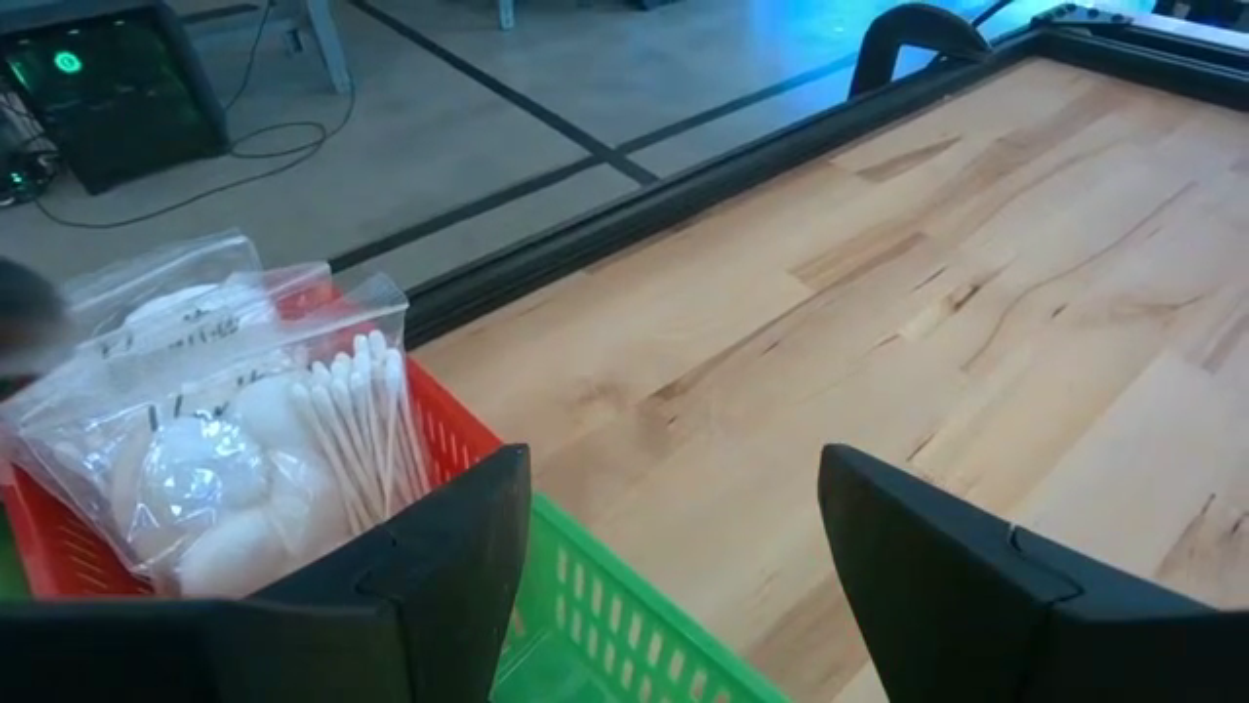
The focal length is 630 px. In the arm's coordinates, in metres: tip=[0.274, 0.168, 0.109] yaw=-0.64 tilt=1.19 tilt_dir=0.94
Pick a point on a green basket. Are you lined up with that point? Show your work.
Green basket: pixel (605, 645)
Spot straight below the gripper: (676, 635)
Offset right in the image ≈ -0.019 m
Offset up in the image ≈ 0.011 m
Image right, in the arm's axes = (cos(yaw), sin(yaw)) = (cos(-0.64), sin(-0.64)) = (0.802, -0.597)
Image up, in the arm's axes = (-sin(yaw), cos(yaw)) = (0.597, 0.802)
Move = offset right × image right + offset up × image up = -0.019 × (0.802, -0.597) + 0.011 × (0.597, 0.802) = (-0.009, 0.020) m
Goal = tip + move = (0.274, 0.168) + (-0.009, 0.020) = (0.265, 0.188) m
Length of the move = √((-0.009)² + 0.020²) = 0.022 m
Lined up (within 0.02 m)? 0.022 ≥ 0.02, so no
